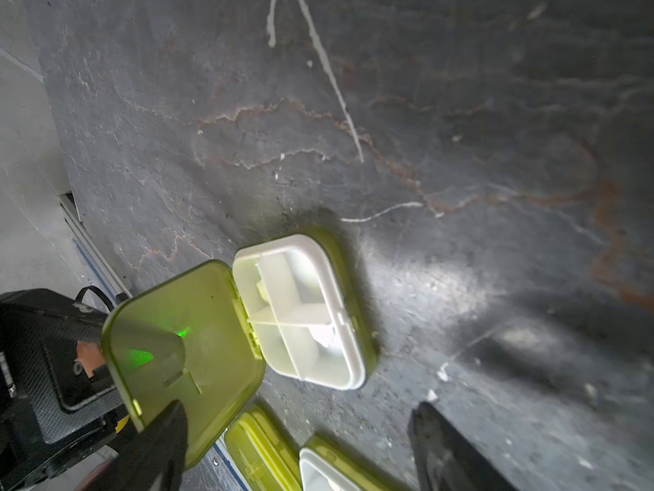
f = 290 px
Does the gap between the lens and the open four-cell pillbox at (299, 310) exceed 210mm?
No.
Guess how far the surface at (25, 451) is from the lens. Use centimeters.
About 13.0cm from the camera.
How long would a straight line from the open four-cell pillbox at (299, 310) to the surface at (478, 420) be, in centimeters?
About 7.8cm.
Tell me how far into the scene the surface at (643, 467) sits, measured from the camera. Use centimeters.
Estimated at 8.6cm.
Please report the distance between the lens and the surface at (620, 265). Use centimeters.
Maybe 7.5cm.
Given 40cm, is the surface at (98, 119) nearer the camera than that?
Yes.
